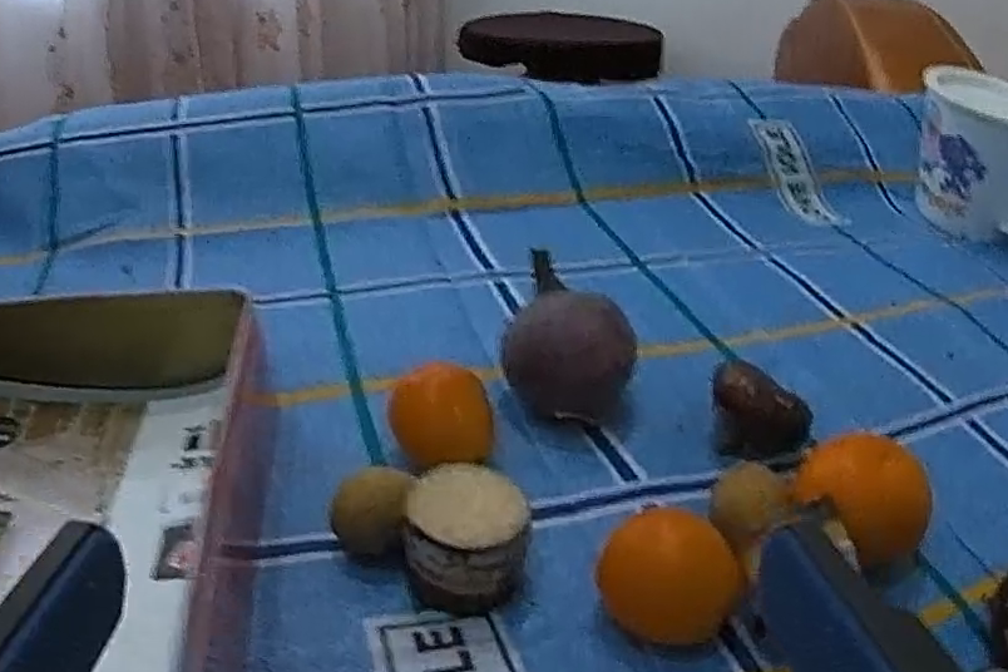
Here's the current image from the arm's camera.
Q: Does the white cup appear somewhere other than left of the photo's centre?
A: Yes.
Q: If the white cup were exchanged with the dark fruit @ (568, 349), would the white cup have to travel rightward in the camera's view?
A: No.
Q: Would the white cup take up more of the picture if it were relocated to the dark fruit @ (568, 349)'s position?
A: Yes.
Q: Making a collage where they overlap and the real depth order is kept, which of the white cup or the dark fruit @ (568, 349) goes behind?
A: The white cup.
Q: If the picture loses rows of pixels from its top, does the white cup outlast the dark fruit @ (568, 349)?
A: No.
